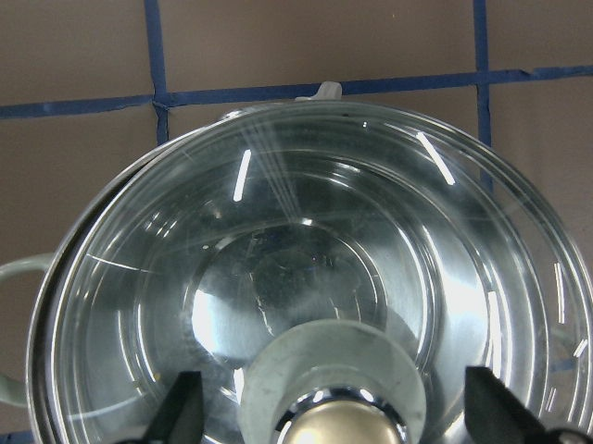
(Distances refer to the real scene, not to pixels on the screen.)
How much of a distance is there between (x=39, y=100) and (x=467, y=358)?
329 millimetres

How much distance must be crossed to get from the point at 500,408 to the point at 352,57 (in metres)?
0.263

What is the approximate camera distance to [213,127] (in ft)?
0.577

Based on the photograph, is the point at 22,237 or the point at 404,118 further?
the point at 22,237

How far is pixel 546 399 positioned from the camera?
20.0cm

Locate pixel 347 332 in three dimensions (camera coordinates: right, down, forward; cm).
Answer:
(1.7, 4.1, 15.6)

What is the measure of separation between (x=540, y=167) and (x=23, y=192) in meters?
0.387

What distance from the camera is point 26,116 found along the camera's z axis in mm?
298

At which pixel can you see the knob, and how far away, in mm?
(338, 431), 130 mm

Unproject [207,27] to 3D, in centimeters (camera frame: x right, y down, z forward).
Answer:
(-6.8, -13.7, 30.5)

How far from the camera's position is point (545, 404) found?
0.657 feet

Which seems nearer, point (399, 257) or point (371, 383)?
point (371, 383)

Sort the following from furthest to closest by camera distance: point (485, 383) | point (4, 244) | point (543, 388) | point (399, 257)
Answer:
point (4, 244) > point (399, 257) > point (543, 388) > point (485, 383)

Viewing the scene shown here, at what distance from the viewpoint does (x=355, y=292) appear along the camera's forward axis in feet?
0.964

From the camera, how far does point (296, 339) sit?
15.6 centimetres

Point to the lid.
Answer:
[306, 258]

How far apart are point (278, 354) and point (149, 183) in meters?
0.090

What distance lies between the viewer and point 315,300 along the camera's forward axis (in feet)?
0.958

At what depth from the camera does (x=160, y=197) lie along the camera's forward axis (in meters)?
0.193
